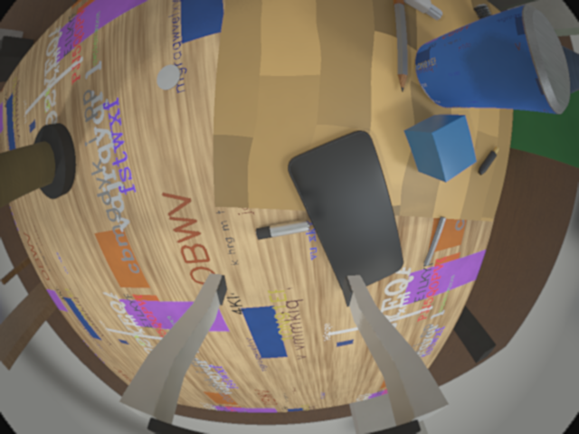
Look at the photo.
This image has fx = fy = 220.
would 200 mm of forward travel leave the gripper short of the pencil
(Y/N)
N.

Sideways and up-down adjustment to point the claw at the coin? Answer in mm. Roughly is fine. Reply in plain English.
Move 95 mm left and 141 mm up.

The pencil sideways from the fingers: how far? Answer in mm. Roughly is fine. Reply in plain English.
96 mm right, more or less.

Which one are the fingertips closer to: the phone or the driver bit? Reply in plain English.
The nearer one: the phone.

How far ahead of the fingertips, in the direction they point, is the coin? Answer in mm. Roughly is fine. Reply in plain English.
Around 67 mm to go.

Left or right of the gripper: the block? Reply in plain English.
My answer: right.

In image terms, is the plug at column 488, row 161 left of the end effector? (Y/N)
N.

